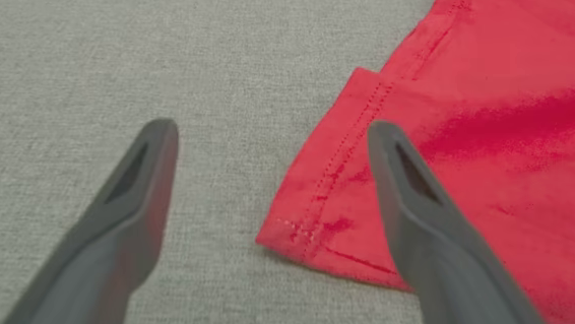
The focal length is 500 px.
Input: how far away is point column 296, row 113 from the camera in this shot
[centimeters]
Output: about 23 cm
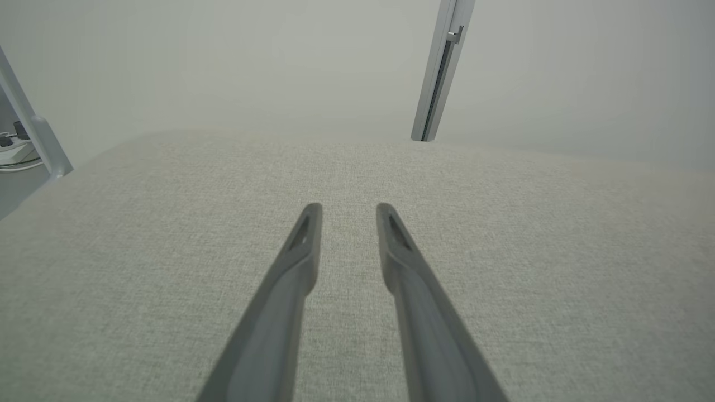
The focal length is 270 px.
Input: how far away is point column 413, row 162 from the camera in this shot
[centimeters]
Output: about 35 cm
